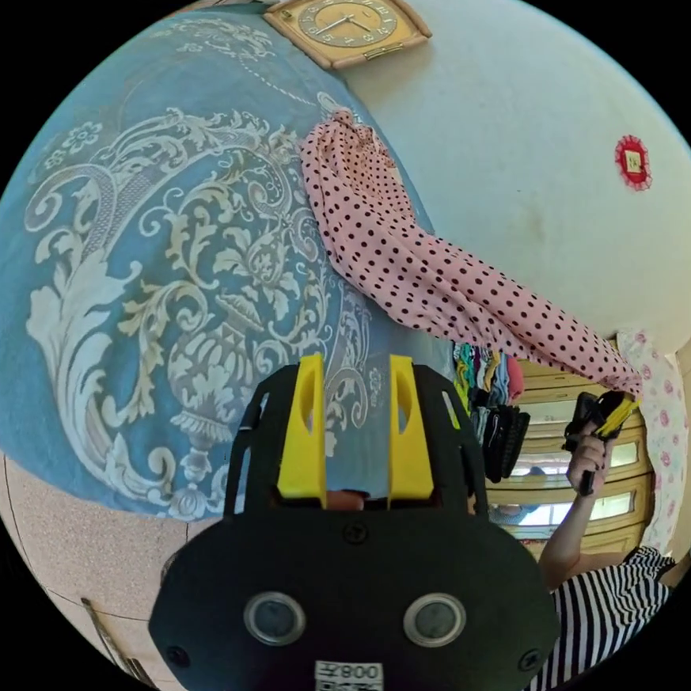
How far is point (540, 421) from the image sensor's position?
1119 millimetres

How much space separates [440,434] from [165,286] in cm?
16.3

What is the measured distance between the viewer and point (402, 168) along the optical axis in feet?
2.089

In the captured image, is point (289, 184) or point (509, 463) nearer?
point (289, 184)

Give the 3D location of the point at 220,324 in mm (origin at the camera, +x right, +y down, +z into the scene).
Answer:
(-85, -16, 139)

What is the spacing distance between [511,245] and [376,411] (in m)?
1.037

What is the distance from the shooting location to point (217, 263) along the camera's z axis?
0.140 metres

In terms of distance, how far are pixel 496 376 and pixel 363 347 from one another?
1.112m

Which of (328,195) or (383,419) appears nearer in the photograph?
(328,195)

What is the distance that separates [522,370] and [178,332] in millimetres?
1886

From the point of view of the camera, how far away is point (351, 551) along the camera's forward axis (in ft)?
0.126

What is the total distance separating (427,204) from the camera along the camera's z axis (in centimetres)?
76.7

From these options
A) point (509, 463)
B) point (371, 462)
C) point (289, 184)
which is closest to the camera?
point (289, 184)

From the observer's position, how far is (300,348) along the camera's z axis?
7.85 inches

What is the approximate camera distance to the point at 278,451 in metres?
0.070

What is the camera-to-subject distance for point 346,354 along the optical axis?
257mm

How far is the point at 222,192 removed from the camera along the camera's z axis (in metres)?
0.141

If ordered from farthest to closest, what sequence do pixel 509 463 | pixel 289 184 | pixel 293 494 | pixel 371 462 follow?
1. pixel 509 463
2. pixel 371 462
3. pixel 289 184
4. pixel 293 494

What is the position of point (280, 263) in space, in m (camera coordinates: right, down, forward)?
(-0.059, -0.075, 0.193)

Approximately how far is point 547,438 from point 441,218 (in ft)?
5.013

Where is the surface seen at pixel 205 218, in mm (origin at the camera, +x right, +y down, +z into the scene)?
(-101, -93, 130)

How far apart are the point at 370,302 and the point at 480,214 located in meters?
0.811

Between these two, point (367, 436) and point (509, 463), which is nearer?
point (367, 436)
